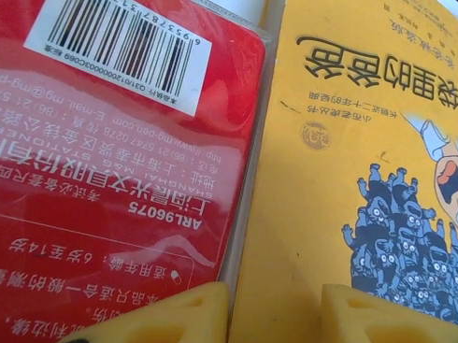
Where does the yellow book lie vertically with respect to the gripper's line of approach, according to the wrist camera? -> Moving 0.9 centimetres up aligns it.
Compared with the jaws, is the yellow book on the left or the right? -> Right.
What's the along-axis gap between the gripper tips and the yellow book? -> Something like 3.6 centimetres.
